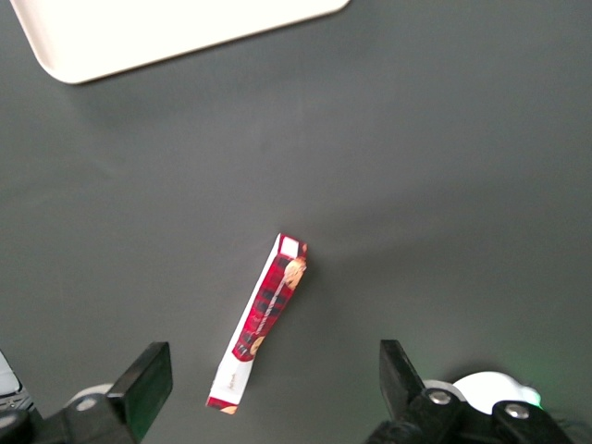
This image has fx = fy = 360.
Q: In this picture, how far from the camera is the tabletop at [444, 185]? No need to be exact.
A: That's 0.50m.
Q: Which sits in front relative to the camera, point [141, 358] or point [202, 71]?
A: Point [141, 358] is closest.
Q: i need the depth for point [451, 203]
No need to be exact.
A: Depth: 0.50m.
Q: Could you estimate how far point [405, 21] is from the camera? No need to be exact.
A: It's 0.44m away.
